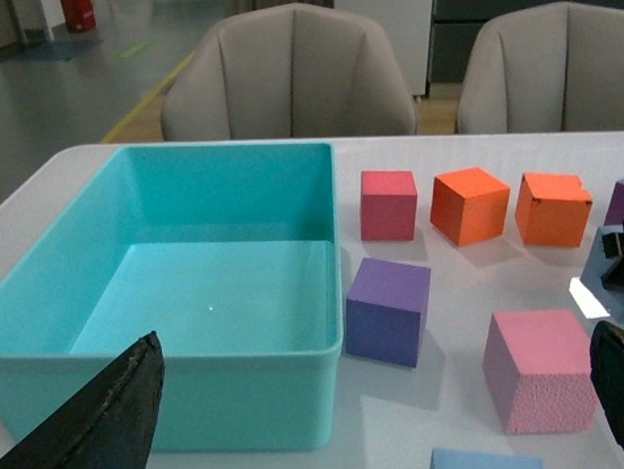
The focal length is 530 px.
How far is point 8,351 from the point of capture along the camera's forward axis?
0.37 m

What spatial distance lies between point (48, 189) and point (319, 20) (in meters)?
0.59

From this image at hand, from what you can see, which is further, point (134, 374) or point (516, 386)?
point (516, 386)

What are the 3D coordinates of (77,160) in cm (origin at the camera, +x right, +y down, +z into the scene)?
(-36.8, -11.7, 81.9)

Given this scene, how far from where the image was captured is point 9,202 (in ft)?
2.30

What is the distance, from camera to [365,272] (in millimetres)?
432

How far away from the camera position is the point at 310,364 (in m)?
0.30

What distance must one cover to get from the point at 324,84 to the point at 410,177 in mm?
499

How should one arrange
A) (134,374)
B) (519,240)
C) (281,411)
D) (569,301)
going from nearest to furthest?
(134,374) → (281,411) → (569,301) → (519,240)

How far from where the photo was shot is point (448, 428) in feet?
1.24

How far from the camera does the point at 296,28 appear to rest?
102.2 centimetres

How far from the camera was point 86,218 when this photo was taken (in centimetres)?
48.9

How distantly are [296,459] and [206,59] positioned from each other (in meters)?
0.82

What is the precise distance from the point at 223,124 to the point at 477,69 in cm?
50.3

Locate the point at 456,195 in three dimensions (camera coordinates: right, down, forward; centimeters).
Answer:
(15.2, -4.1, 55.3)

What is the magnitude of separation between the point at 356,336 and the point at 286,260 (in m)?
0.16

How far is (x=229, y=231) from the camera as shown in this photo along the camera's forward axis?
1.999 ft

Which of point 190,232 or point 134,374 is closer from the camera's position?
point 134,374

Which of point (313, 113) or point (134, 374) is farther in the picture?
point (313, 113)

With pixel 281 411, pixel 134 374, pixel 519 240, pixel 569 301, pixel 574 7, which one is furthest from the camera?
pixel 574 7

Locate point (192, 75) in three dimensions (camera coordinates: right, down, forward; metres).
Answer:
(-0.227, -0.302, 0.989)

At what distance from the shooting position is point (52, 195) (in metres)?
0.72

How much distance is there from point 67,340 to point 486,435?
0.34 meters
